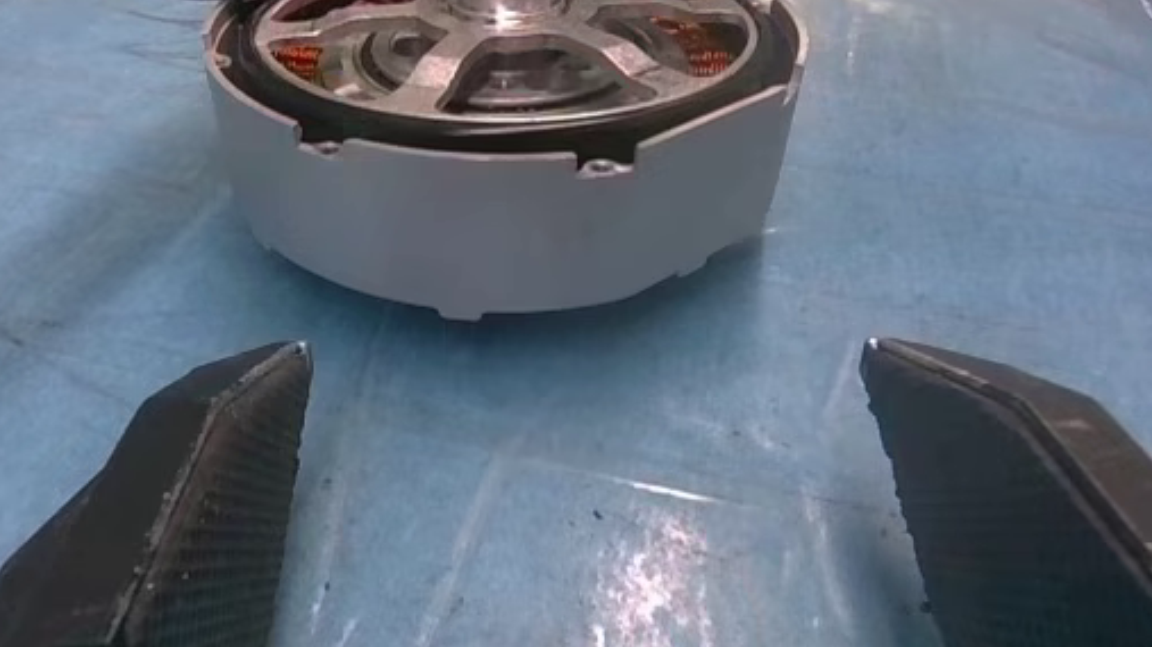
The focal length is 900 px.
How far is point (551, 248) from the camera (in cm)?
11.5
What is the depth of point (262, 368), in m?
0.09
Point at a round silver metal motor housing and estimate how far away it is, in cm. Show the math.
Position in the image: (628, 101)
Opposite edges: (226, 152), (795, 89)
Apparent span = √((795 − 226)² + (152 − 89)²) = 572 px
Actual span ≈ 8.0 cm
Distance = focal length × actual span / apparent span = 900 × 8.0 / 572 = 12.6 cm
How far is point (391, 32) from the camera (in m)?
0.14
